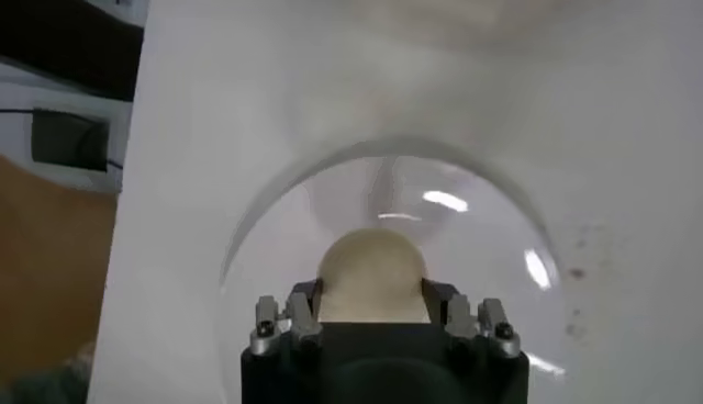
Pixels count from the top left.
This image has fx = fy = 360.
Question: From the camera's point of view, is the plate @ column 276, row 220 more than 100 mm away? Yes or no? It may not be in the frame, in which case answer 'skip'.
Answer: yes

